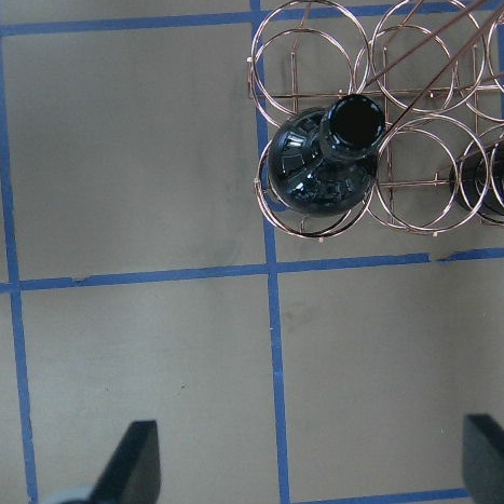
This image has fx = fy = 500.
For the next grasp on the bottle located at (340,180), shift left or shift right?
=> The answer is right.
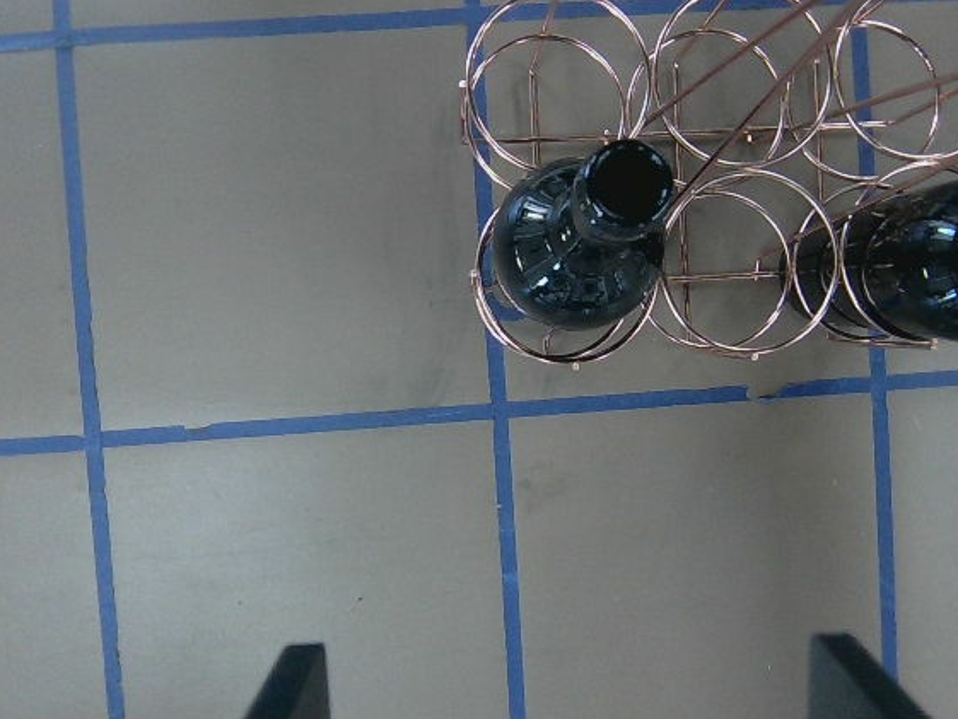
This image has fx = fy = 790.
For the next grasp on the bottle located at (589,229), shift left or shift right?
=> The answer is right.
